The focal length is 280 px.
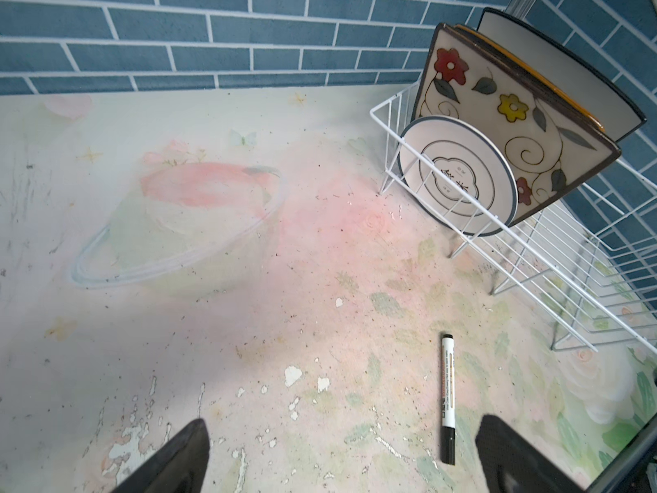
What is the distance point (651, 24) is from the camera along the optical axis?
1.488 feet

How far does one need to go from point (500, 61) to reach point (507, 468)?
0.334m

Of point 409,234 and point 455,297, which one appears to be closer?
point 455,297

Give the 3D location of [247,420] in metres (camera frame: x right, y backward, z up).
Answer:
(-0.080, -0.271, -0.164)

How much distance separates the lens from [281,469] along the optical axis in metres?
0.255

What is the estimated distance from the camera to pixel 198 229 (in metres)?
0.366

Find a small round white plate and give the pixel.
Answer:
(458, 175)

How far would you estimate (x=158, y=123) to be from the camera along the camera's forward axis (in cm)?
43.9

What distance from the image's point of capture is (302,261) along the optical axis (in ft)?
1.219

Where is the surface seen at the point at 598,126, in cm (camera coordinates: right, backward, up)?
(25.4, -25.6, 10.5)

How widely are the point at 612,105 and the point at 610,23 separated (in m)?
0.358

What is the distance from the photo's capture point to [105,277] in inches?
12.40

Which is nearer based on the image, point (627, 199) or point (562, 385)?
point (562, 385)

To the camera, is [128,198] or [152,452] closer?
[152,452]

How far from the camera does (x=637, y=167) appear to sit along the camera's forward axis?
19.20 inches

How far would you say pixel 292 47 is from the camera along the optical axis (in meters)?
0.526

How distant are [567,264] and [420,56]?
1.671 feet

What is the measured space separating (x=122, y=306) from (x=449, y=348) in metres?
0.381
